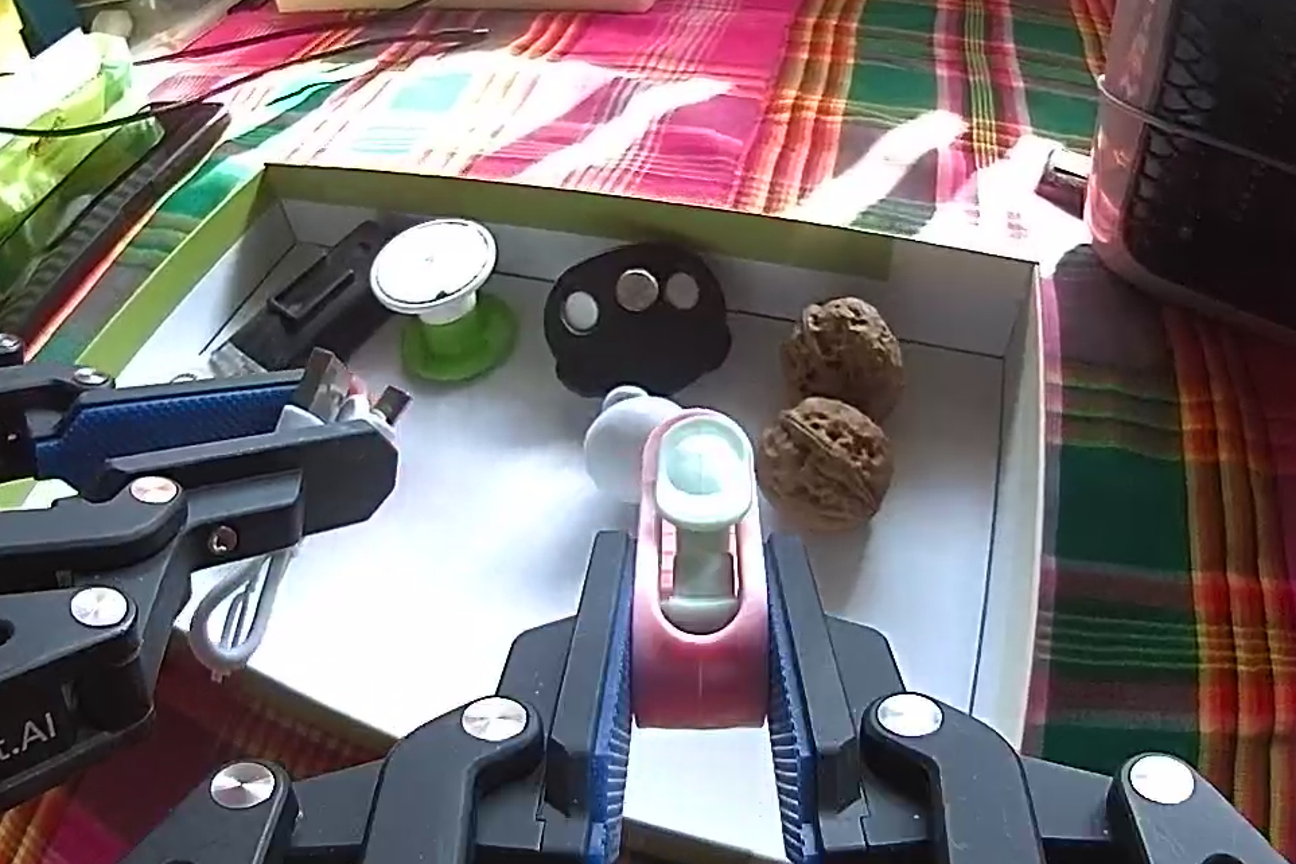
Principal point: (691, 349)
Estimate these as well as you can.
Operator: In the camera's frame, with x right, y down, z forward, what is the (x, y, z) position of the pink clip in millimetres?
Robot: (1, 26, 112)
